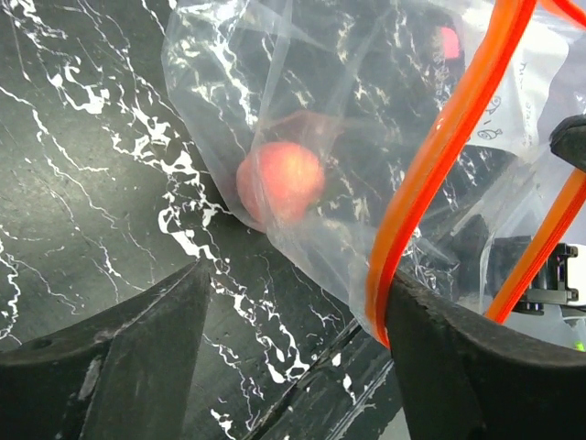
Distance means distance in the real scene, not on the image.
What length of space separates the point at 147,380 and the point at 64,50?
0.31 metres

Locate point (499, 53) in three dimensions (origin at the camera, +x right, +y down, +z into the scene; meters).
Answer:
(0.056, -0.045, 0.106)

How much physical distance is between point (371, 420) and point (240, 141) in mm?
341

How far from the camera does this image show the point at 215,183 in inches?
14.46

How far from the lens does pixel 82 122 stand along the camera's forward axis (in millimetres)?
311

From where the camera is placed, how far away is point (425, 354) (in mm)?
99

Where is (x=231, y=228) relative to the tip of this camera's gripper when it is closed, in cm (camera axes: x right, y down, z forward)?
(-5.8, -1.2, 22.3)

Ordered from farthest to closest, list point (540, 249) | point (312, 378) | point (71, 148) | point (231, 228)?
1. point (312, 378)
2. point (231, 228)
3. point (71, 148)
4. point (540, 249)

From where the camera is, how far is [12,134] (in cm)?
28.5

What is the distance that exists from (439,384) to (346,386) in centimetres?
37.4

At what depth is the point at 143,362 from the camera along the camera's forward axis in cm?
9.3

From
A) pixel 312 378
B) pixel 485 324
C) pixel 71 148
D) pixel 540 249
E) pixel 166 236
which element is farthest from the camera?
pixel 312 378

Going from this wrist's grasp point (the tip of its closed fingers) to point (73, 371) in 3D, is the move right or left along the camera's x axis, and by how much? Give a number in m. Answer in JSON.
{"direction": "left", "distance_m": 0.037}

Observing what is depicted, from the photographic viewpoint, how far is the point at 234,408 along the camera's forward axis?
14.23 inches

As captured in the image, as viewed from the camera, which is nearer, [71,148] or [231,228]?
[71,148]

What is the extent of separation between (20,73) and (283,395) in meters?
0.35

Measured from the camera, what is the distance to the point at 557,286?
1.353 feet

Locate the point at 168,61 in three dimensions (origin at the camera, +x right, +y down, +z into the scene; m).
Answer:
(-0.110, -0.140, 0.351)

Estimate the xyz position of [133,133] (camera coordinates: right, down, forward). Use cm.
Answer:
(-13.3, -7.2, 33.1)

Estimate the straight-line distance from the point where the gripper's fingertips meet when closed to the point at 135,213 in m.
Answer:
0.22

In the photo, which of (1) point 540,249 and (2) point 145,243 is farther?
(2) point 145,243

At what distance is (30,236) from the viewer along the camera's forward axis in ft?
0.94

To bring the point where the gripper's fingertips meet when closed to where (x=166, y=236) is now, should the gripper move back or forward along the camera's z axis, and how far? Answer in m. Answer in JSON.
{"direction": "forward", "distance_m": 0.191}

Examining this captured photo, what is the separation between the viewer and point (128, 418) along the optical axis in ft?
0.28

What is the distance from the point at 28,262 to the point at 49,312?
0.128 ft

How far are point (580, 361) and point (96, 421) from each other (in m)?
0.08

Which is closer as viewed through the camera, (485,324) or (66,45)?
(485,324)
